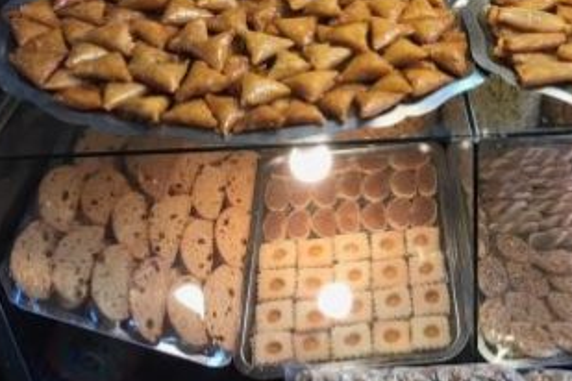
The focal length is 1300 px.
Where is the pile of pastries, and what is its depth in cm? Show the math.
Pixel: (243, 37)
Endpoints: (13, 49), (465, 37)
Span in the image = sqrt((465 - 13)^2 + (49 - 37)^2) = 452 px
Actual span ≈ 44.6 cm
Depth = focal length * actual span / span in the image = 1300 * 44.6 / 452 = 128.3 cm
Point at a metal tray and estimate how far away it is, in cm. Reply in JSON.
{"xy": [210, 137], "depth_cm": 119.3}
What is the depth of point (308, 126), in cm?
120.2
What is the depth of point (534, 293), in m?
1.408
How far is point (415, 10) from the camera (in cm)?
132.0
